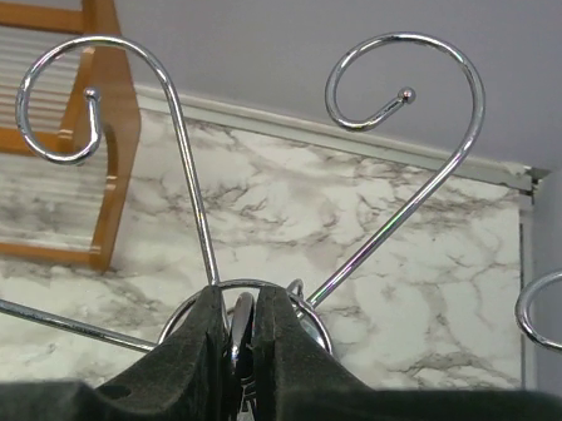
The distance between the lens and point (48, 93) is 551 mm.
The direct distance between point (496, 4) and point (419, 217) works out to 225 mm.
The distance between the lens and point (171, 191) is 541 mm.
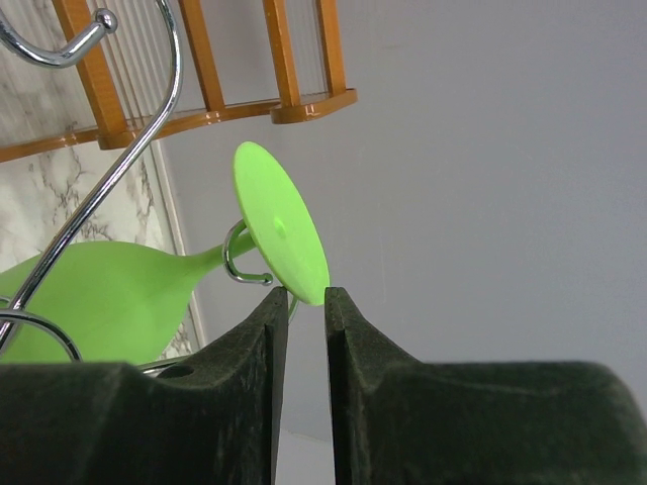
The distance between the lens and point (13, 318) is 98 mm.
The direct distance between point (284, 437) and point (553, 279) works out to 471 mm.
The distance between the lens and point (284, 437) is 641 mm.
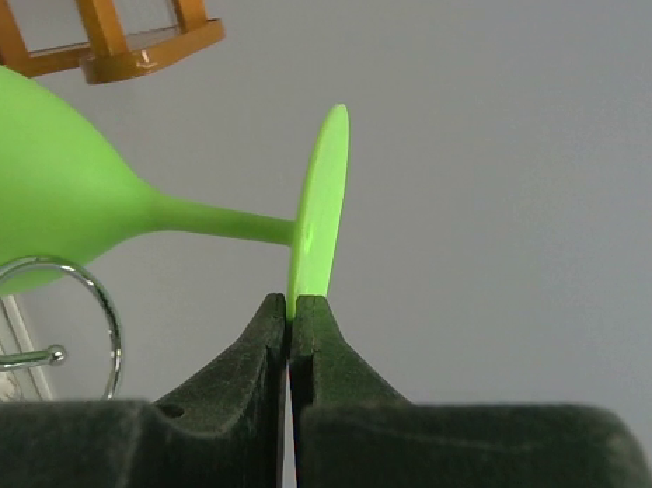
The distance between the lens and point (534, 3) is 344 mm.
The direct distance between point (644, 435) and point (167, 220) works out to 449 mm.
The distance between the lens and point (443, 146) is 393 mm.
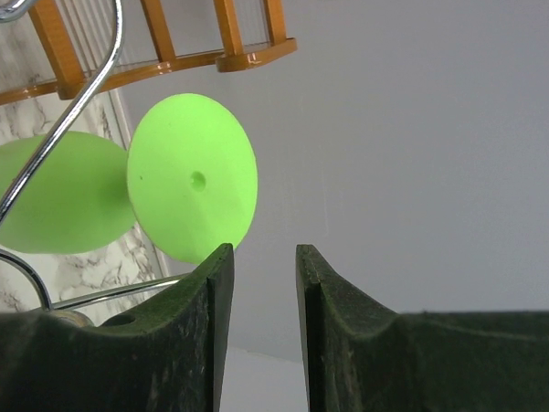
The distance between the lens and point (139, 141) is 136 mm.
The direct distance between point (480, 274) and point (390, 62) works out to 274 mm.
The distance between the lens and point (448, 288) is 454 mm.
